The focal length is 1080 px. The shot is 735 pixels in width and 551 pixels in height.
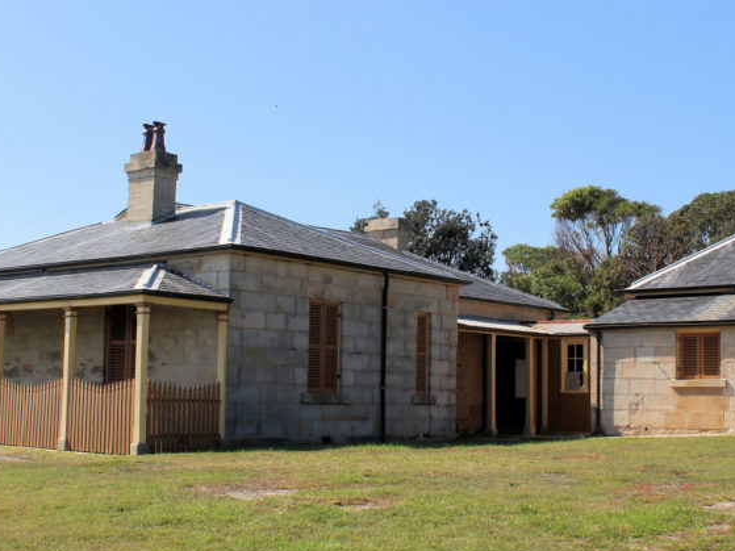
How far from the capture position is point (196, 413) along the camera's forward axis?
18813mm

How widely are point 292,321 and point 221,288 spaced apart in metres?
1.79

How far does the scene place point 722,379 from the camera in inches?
905

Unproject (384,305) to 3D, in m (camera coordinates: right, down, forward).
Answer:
(0.36, 0.64, 23.02)

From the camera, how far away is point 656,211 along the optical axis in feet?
215

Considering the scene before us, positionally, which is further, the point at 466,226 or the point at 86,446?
the point at 466,226

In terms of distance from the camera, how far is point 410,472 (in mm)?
13795

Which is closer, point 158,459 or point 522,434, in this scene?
point 158,459

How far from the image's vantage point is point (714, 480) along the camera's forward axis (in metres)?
12.6

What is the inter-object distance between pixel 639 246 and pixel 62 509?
4629cm

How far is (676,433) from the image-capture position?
23502 millimetres

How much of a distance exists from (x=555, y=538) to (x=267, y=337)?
11.9 m

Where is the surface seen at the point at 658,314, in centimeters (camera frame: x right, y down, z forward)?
(649, 88, 2424)

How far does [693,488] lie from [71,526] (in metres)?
6.51

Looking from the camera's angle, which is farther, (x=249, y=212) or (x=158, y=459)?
(x=249, y=212)

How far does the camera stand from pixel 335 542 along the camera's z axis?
9024 millimetres

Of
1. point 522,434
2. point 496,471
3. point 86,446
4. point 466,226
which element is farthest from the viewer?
point 466,226

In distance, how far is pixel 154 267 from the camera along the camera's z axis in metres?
19.9

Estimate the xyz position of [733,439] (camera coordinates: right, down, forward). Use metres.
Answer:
(6.66, 2.99, 19.83)

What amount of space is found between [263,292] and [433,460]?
19.5 ft

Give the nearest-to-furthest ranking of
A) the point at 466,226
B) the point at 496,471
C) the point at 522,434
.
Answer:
the point at 496,471, the point at 522,434, the point at 466,226

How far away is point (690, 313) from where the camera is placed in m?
23.7

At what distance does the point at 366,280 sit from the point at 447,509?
12.4 meters
